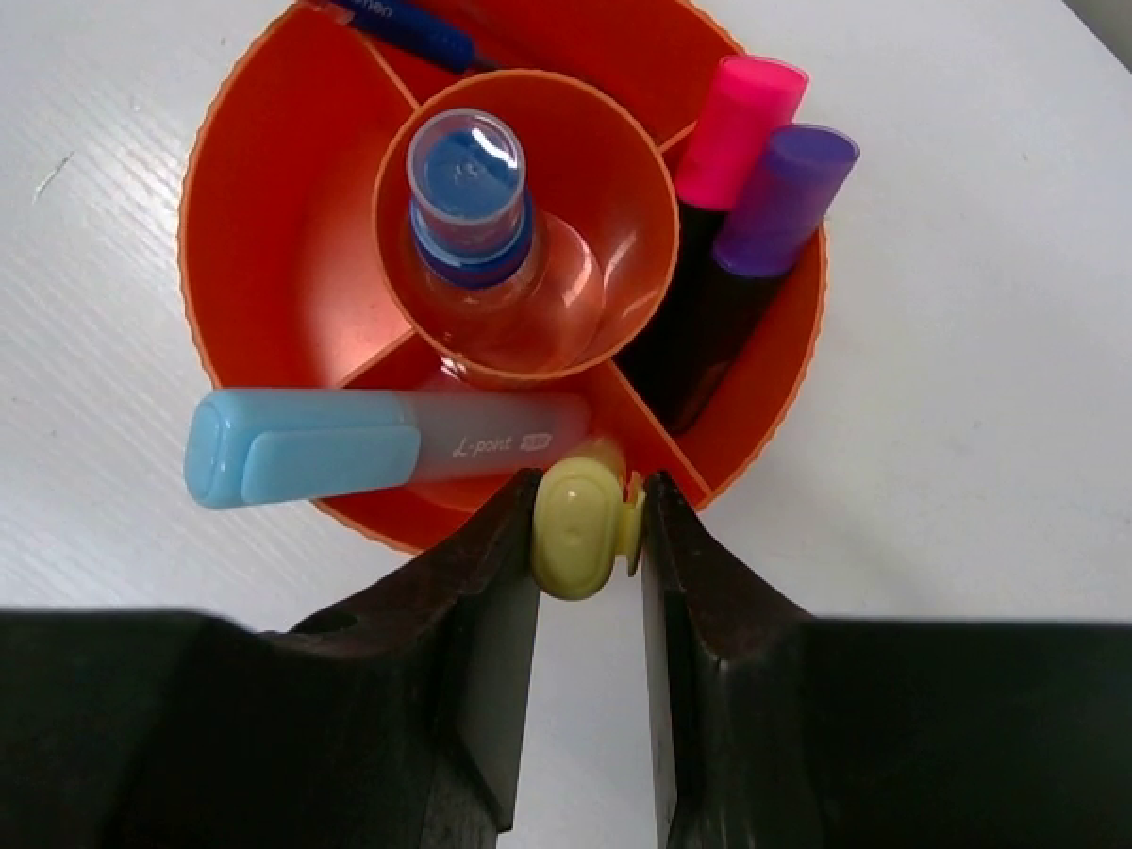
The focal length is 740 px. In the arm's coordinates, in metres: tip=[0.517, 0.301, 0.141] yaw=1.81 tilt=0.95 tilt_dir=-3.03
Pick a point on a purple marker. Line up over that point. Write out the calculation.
Purple marker: at (806, 161)
Going straight down, the gripper lands at: (591, 486)
Offset right in the picture ≈ 0.046 m
Offset up in the picture ≈ 0.070 m
Picture right, in the arm's axes = (cos(yaw), sin(yaw)) = (cos(1.81), sin(1.81)) = (-0.237, 0.972)
Picture up, in the arm's axes = (-sin(yaw), cos(yaw)) = (-0.972, -0.237)
Move = offset right × picture right + offset up × picture up = 0.046 × (-0.237, 0.972) + 0.070 × (-0.972, -0.237) = (-0.079, 0.028) m
Goal = tip + move = (0.517, 0.301) + (-0.079, 0.028) = (0.438, 0.329) m
Distance to move = √((-0.079)² + 0.028²) = 0.084 m
Lined up already (within 0.02 m)? 0.084 ≥ 0.02, so no
